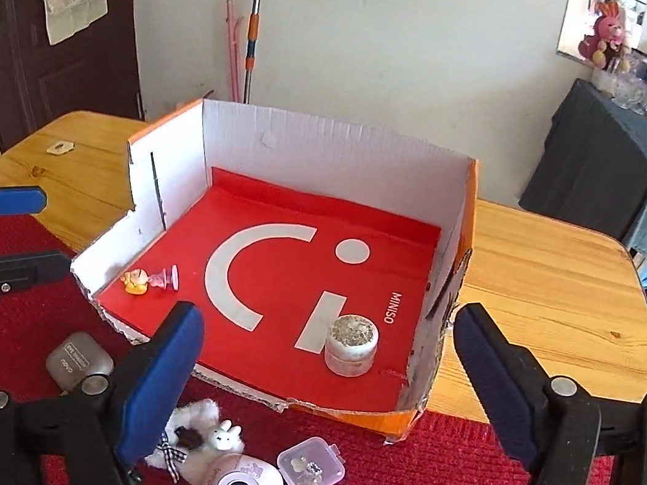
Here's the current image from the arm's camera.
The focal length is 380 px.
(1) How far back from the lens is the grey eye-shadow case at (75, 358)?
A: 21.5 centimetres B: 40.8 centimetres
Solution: A
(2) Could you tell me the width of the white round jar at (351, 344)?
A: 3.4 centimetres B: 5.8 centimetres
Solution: A
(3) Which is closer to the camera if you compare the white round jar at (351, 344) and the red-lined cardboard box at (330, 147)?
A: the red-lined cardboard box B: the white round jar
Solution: B
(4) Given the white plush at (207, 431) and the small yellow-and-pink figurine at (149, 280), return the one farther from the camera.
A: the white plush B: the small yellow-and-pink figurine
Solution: B
